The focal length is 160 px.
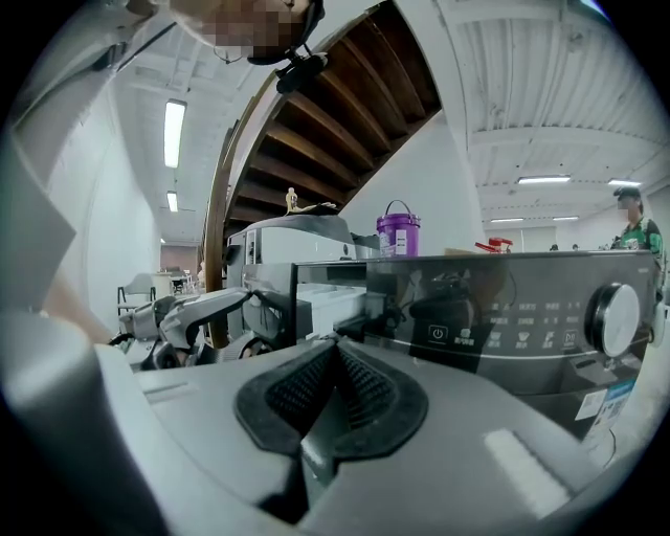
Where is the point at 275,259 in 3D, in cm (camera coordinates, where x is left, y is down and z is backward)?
(24.6, -2.0, -60.3)

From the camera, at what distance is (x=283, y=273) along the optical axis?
0.14 meters

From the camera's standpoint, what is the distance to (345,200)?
1.90m

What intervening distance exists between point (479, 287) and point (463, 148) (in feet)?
8.13

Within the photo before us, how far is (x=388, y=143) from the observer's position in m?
1.44

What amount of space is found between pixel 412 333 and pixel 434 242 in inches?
59.56

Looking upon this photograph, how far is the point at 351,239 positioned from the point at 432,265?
0.71 metres

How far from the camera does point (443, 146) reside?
4.042ft

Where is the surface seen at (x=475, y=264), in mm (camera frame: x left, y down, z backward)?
(-126, 0, -117)

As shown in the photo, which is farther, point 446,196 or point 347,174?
point 347,174

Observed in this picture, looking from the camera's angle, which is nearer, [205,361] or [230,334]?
[205,361]

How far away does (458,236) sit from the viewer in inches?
48.70

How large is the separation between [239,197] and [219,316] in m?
1.45

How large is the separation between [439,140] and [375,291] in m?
1.99

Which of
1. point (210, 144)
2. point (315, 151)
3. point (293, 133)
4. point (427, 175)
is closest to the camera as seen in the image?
point (293, 133)

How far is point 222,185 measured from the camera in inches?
48.59

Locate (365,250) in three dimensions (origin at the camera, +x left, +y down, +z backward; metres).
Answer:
(-0.218, -0.103, -1.206)

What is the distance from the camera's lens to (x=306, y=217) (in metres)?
0.63

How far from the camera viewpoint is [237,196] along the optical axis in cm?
115.7

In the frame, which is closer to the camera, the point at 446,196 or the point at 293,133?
the point at 293,133

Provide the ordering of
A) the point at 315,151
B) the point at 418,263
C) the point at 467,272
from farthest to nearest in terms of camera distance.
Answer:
the point at 315,151 → the point at 418,263 → the point at 467,272

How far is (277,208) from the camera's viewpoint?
1.65m

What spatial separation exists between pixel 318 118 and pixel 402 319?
4.611 ft
